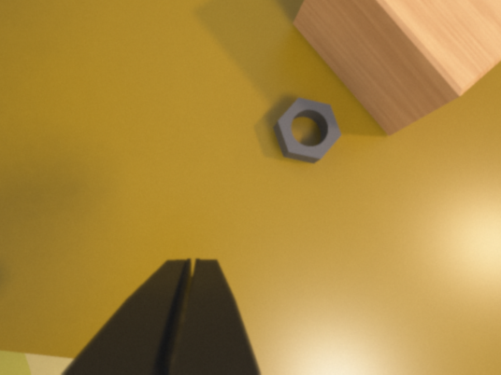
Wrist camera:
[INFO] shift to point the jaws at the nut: right by 3.4 centimeters / up by 0.6 centimeters
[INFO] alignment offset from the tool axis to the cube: right by 5.9 centimeters / up by 4.3 centimeters
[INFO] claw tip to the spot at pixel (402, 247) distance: 11.0 centimeters
